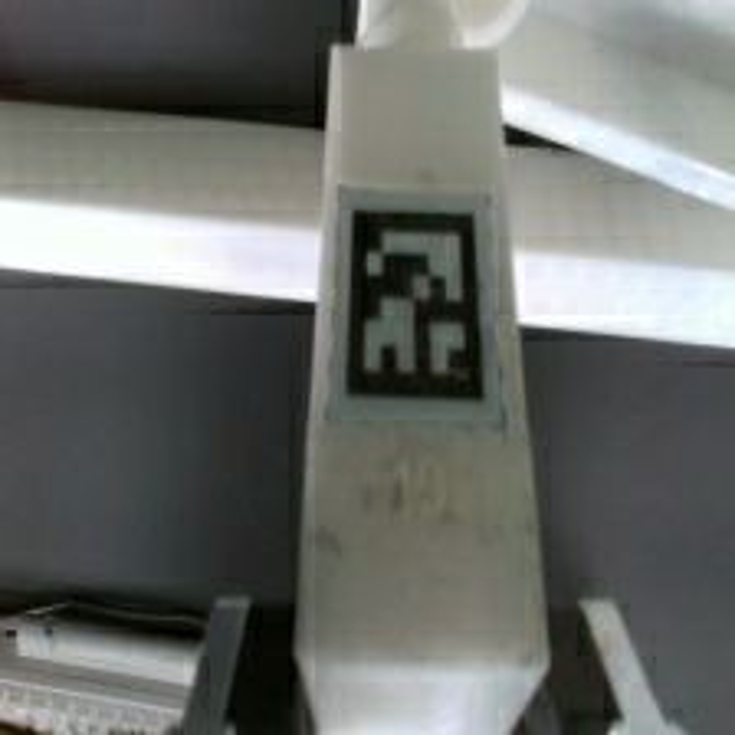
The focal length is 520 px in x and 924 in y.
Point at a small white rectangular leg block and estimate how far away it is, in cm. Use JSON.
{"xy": [421, 592], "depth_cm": 6.8}
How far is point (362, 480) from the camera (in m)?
0.07
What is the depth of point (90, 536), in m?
0.36
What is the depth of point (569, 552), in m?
0.31
